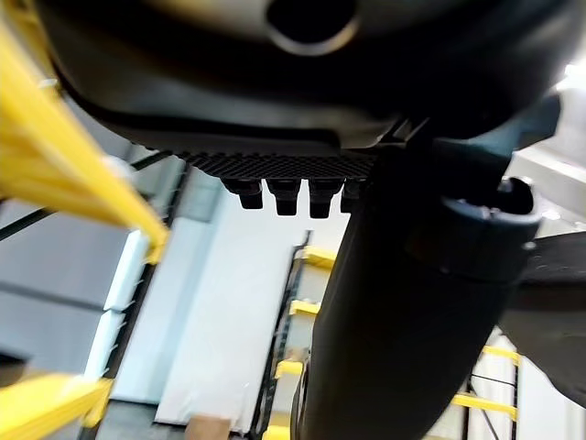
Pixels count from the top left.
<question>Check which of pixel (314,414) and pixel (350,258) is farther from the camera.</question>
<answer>Pixel (314,414).</answer>
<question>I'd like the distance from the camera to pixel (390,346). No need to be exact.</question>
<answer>7 centimetres.</answer>
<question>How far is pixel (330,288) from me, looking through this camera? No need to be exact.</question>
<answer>9 centimetres.</answer>
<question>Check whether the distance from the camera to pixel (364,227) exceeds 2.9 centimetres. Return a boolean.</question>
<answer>True</answer>
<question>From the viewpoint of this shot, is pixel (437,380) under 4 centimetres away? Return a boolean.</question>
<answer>False</answer>
